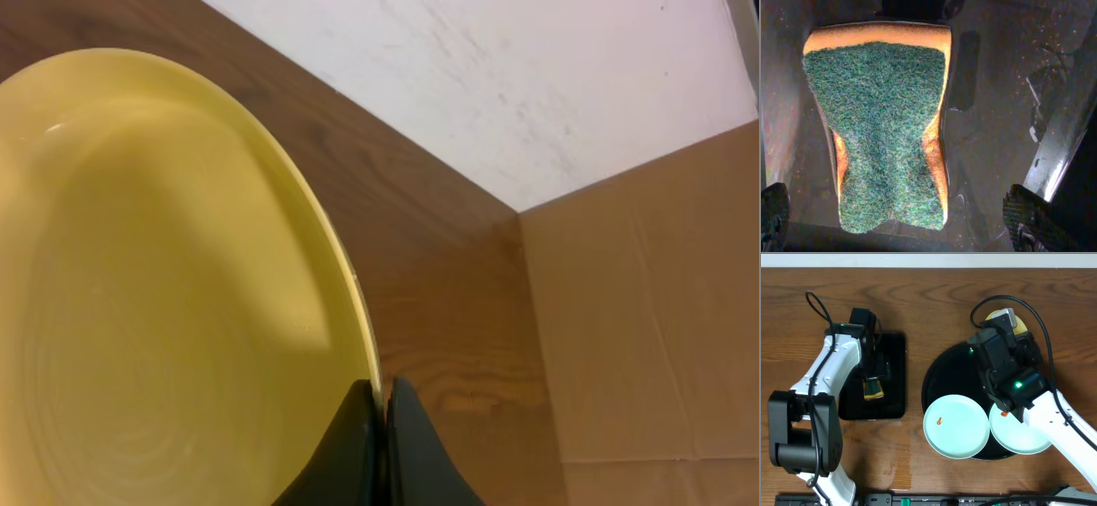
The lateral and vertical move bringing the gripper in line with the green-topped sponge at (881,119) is 0 centimeters to the left and 2 centimeters up.
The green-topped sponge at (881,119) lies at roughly 10 centimeters from the camera.
